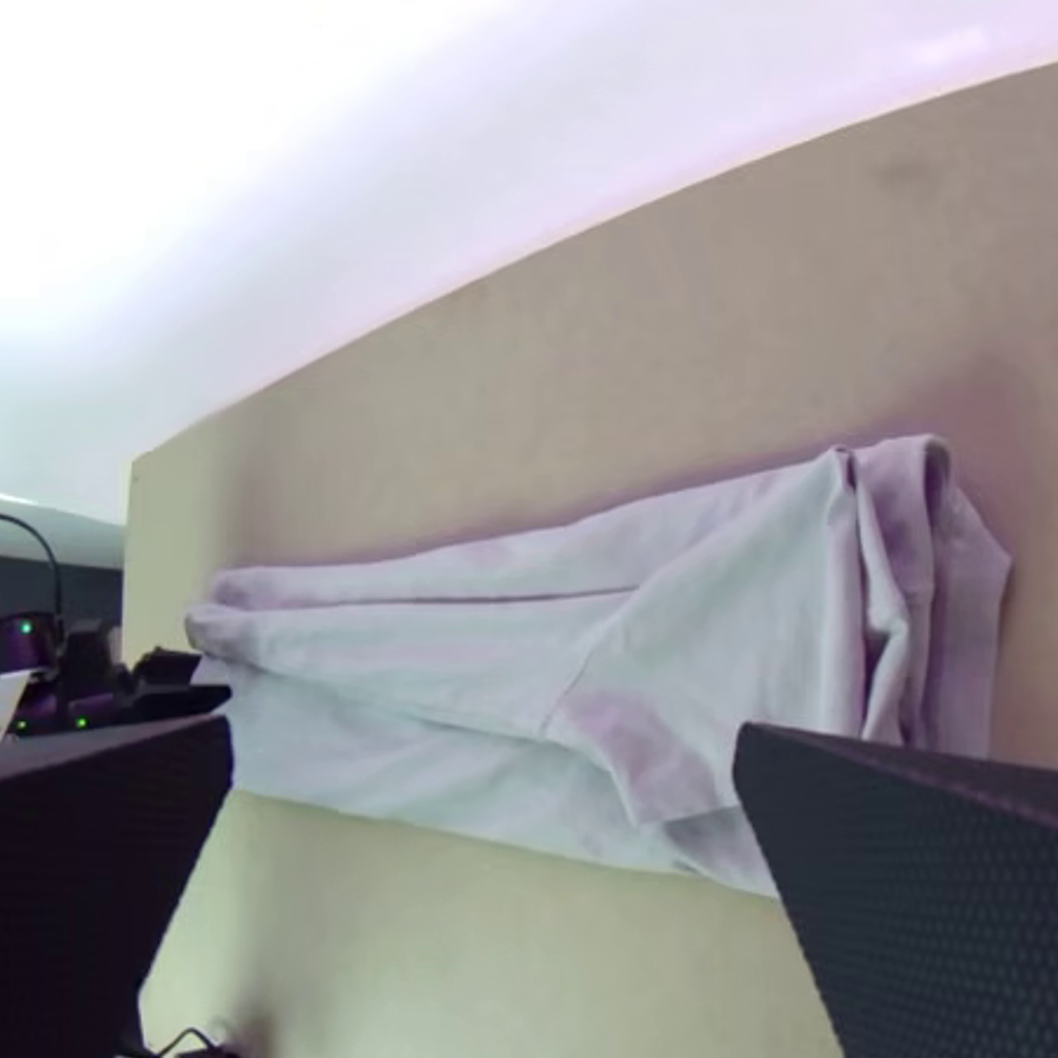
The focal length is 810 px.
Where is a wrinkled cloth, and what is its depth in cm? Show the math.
Location: (501, 690)
Edges: (583, 521), (653, 869)
Size in the image = sqrt((653 - 583)^2 + (869 - 521)^2) = 355 px
True size: about 18.6 cm
Depth = focal length * true size / size in the image = 810 * 18.6 / 355 = 42.4 cm
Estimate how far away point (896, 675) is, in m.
0.283
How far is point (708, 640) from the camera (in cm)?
36.3
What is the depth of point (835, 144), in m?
0.354
